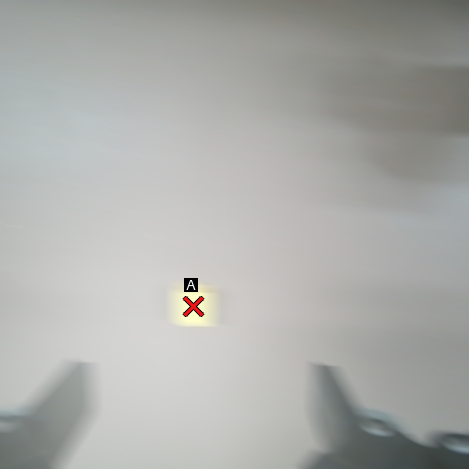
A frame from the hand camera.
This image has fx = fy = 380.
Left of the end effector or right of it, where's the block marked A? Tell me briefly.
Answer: Going by the photo, left.
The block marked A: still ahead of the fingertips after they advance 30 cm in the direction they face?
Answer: yep
